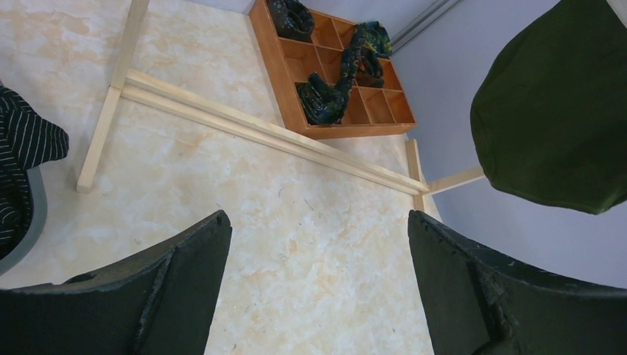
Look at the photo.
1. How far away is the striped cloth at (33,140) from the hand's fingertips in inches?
10.9 inches
